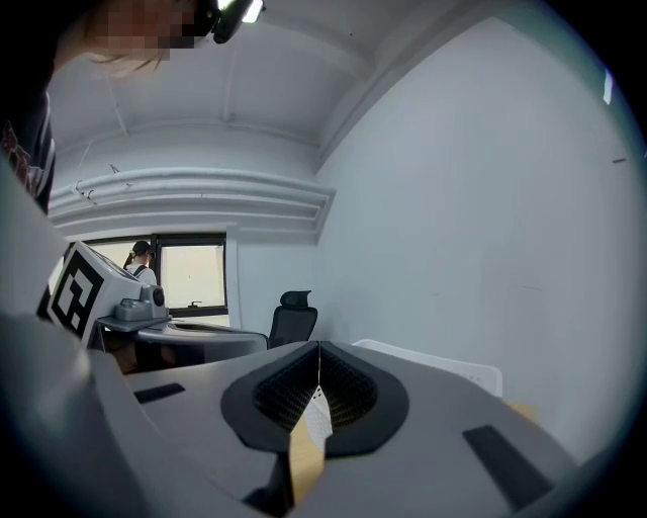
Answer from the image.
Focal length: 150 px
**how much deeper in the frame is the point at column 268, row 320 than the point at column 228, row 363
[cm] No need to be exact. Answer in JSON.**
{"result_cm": 145}

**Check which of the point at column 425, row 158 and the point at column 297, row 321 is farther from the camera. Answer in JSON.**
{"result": "point at column 297, row 321"}

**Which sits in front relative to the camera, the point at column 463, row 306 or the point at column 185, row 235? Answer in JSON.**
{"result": "point at column 463, row 306"}

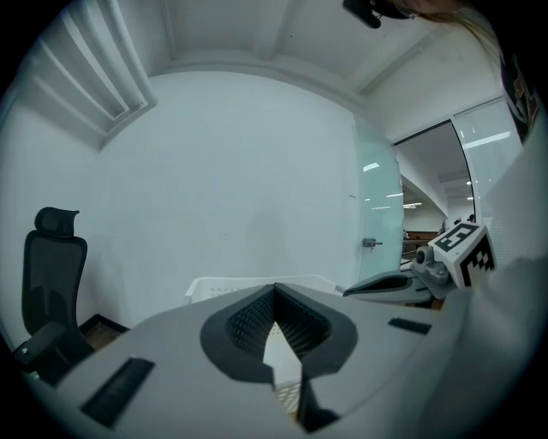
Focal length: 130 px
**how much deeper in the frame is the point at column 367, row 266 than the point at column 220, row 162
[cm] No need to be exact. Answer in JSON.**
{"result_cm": 26}

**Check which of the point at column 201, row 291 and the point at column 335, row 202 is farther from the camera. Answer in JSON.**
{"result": "point at column 335, row 202"}

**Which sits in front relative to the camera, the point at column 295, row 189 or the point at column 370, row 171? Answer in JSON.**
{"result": "point at column 295, row 189"}

